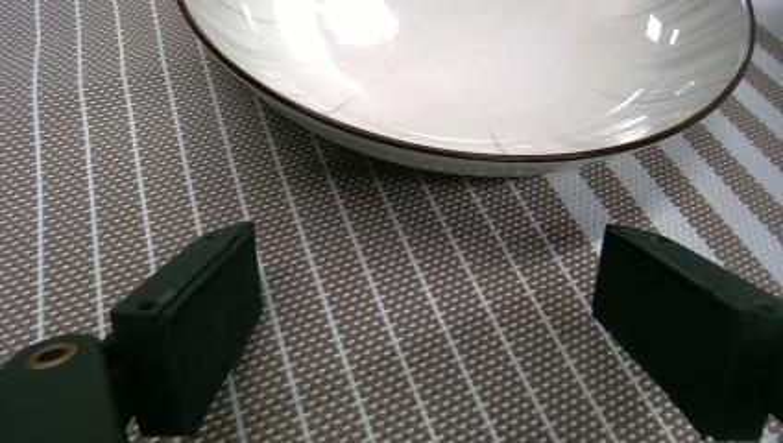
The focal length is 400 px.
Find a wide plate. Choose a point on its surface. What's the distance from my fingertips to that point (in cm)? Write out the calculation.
Where the fingertips would meet: pixel (425, 248), depth ≈ 11.4 cm
Wide plate: pixel (481, 74), depth ≈ 13.5 cm
Ahead = object depth - fingertip depth = 13.5 - 11.4 = 2.1 cm
Right of the fingertips ≈ 2.1 cm
Down from the fingertips ≈ -5.7 cm
Total distance = sqrt(ahead^2 + right^2 + down^2) = sqrt(2.1^2 + 2.1^2 + (-5.7)^2) = 6.4 cm
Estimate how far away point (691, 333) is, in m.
0.065
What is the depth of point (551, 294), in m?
0.106
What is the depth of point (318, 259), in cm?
10.6
